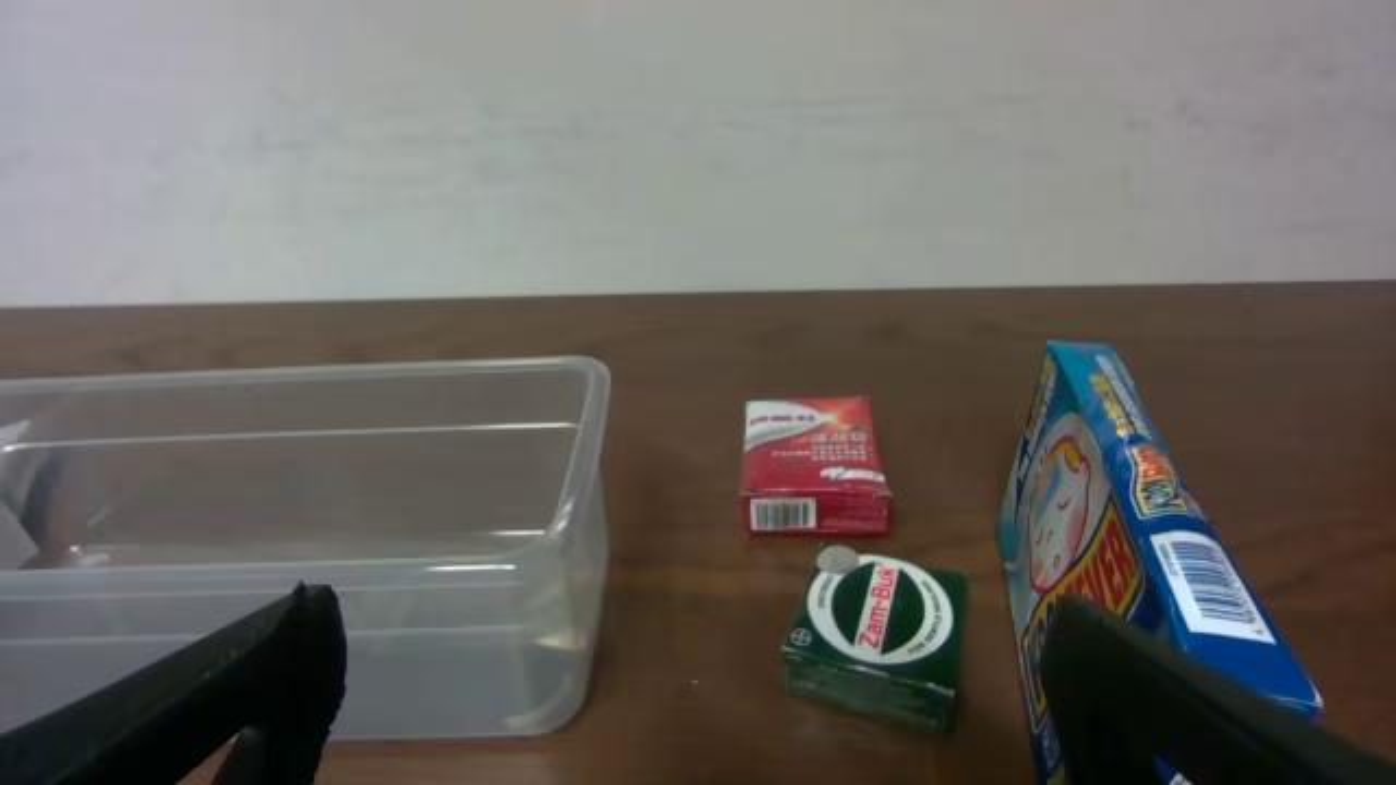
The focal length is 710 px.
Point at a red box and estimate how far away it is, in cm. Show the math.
Position in the image: (816, 465)
Opposite edges: (742, 466), (882, 466)
Size in pixels = 882 − 742 = 140 px
True size ≈ 6.7 cm
Distance from the camera = focal length × true size ÷ size in pixels = 710 × 6.7 ÷ 140 = 34.0 cm
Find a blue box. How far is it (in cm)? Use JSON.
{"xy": [1135, 557], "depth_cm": 19.9}
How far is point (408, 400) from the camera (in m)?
0.33
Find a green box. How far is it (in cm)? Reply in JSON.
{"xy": [877, 633], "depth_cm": 26.5}
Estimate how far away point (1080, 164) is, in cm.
53.1
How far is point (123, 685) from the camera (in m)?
0.07
